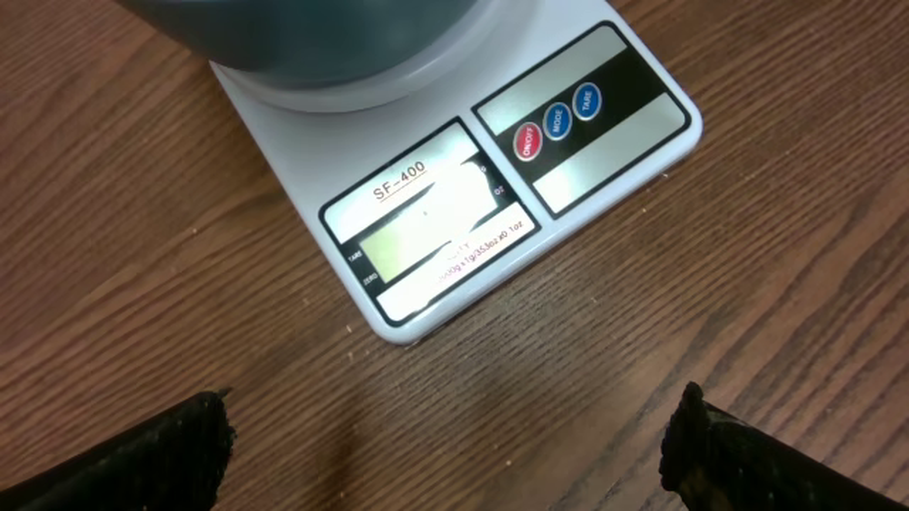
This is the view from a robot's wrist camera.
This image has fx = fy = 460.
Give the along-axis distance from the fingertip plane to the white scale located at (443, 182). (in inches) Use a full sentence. The axial distance from the jaws to the white scale located at (443, 182) is 4.0 in.
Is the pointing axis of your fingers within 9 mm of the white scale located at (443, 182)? No.
